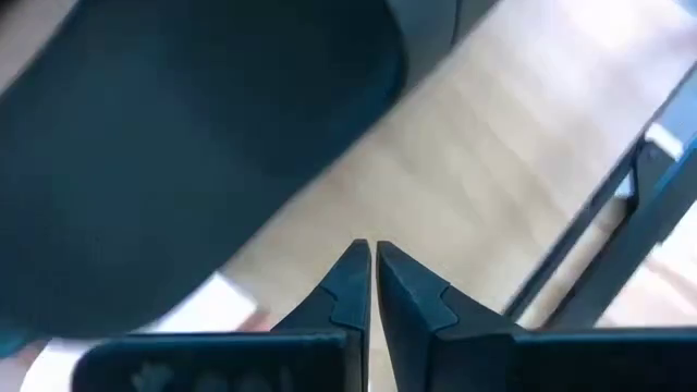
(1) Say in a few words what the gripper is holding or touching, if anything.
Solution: Nothing; its jaws are empty.
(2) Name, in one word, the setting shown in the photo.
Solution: Indoors
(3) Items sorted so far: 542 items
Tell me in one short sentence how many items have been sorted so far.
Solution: So far, 542 items have been sorted.
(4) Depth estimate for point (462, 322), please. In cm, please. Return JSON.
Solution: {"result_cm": 6.0}
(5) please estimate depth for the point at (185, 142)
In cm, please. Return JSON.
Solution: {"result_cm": 18.1}
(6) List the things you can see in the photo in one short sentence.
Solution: There is a large dark rounded object, a pale beige surface, dark straight bars and a black gripper.
